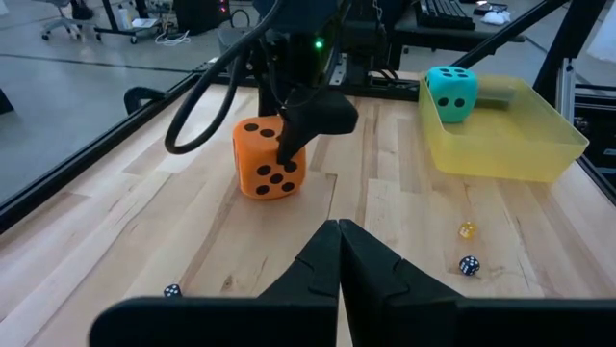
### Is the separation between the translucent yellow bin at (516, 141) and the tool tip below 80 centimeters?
yes

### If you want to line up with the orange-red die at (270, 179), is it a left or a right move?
left

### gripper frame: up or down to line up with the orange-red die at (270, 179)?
down

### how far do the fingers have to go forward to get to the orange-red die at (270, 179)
25.7 centimeters

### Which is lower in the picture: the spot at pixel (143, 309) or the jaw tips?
the spot at pixel (143, 309)

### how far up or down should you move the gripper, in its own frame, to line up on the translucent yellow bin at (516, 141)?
3.9 centimeters down

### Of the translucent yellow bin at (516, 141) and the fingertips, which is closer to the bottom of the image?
the fingertips

